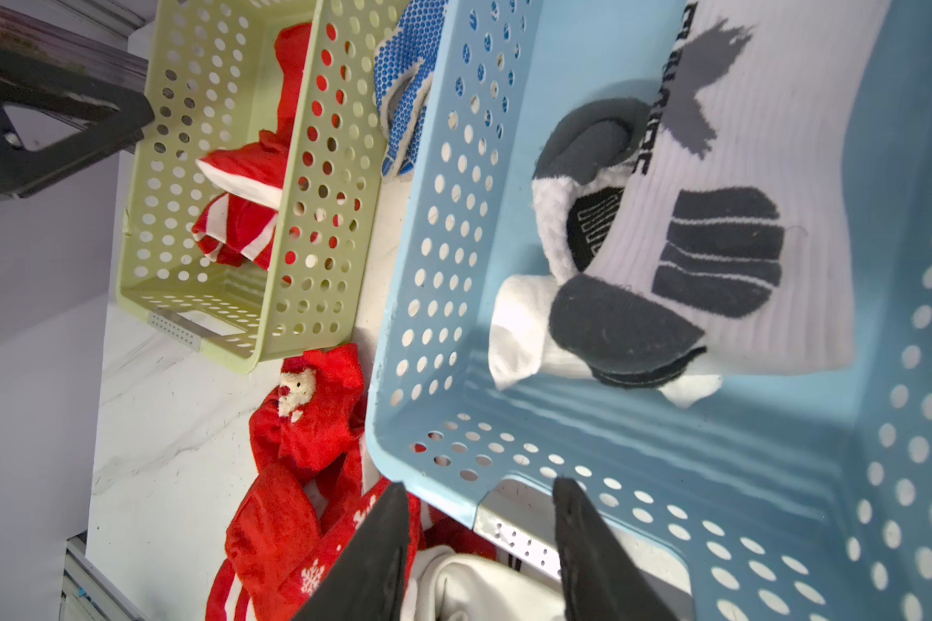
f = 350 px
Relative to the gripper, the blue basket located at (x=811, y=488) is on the right.
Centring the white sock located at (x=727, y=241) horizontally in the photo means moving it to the left.
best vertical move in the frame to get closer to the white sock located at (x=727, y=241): up
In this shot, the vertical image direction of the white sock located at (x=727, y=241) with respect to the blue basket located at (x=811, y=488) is up.
